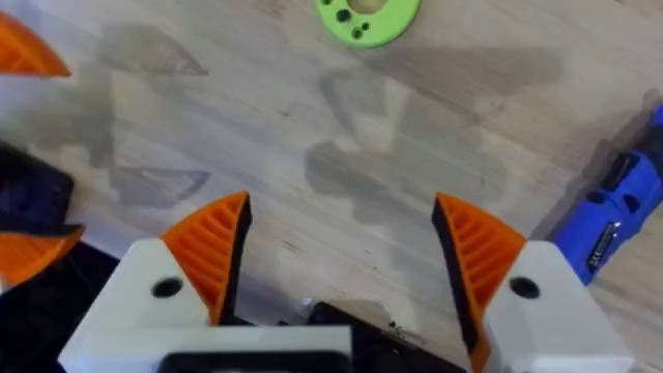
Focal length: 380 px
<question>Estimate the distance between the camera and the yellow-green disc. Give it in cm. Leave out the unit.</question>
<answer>31.9</answer>
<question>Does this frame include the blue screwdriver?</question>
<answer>yes</answer>
